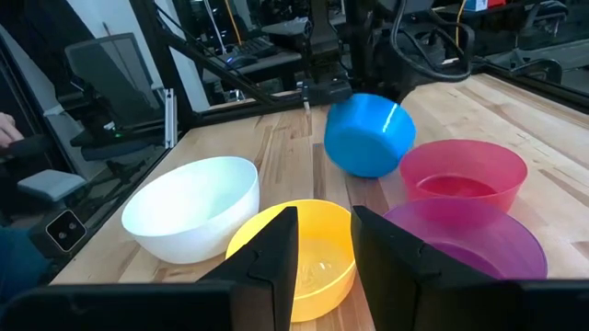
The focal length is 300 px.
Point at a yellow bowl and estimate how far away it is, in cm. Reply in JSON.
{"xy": [326, 269], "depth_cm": 27.6}
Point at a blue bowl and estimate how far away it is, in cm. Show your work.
Position in the image: (371, 127)
Opposite edges: (326, 122), (408, 149)
Span in the image = √((408 - 326)² + (149 - 122)²) = 86 px
True span ≈ 10.5 cm
Depth = focal length × true span / span in the image = 300 × 10.5 / 86 = 36.6 cm
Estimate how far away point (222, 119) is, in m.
0.75
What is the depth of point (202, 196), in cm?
40.9
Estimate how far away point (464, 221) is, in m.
0.26
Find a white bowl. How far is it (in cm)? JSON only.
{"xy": [187, 211], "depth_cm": 39.7}
